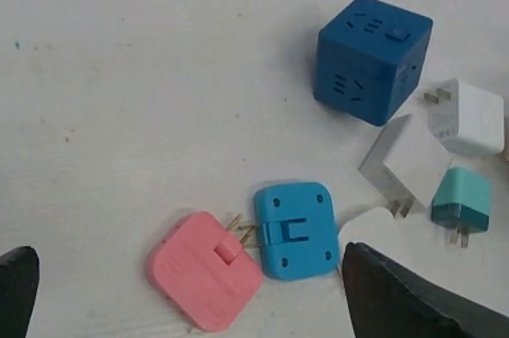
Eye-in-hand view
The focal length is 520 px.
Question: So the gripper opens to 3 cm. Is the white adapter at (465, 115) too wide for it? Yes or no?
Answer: Yes.

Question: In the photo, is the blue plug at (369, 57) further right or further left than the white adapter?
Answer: Left.

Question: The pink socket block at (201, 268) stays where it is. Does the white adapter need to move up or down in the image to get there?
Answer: Down.

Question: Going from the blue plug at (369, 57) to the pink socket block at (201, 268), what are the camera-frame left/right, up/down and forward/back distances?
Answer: Left by 10.8 cm, down by 13.2 cm, back by 2.0 cm.

